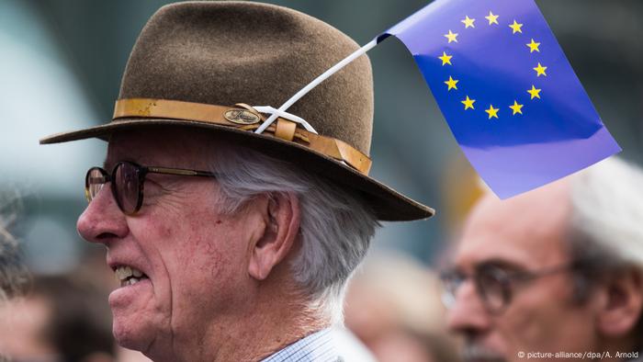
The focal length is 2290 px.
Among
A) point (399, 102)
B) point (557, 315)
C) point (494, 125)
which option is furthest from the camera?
point (399, 102)

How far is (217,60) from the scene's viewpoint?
698cm

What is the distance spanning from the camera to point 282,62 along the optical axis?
699cm

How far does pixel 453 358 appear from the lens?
51.5 ft

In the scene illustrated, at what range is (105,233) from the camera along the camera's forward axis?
7.04m

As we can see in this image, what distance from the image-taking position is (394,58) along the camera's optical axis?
52125mm

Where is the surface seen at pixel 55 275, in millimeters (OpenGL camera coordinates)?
(-1586, -561, -13672)

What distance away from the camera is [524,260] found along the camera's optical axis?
31.3 ft

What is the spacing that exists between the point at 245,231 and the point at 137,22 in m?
33.6

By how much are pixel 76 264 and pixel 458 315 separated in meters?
5.69

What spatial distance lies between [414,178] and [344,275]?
136 feet

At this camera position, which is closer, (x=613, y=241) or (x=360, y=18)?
(x=613, y=241)

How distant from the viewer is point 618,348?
898cm

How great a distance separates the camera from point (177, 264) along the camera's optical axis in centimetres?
684

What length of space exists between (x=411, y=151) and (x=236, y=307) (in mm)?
42862

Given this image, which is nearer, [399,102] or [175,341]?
[175,341]

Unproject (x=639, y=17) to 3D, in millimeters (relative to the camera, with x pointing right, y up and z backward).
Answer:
(9310, 4769, -67062)

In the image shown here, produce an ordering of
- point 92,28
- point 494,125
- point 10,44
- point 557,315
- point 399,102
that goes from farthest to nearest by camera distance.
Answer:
point 399,102 → point 92,28 → point 10,44 → point 557,315 → point 494,125

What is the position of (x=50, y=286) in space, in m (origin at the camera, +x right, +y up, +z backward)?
(-1.56, -0.61, -13.20)

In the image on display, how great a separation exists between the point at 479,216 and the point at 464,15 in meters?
3.37

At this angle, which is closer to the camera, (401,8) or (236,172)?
(236,172)

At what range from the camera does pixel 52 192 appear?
89.4ft

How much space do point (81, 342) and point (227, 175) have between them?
5266mm
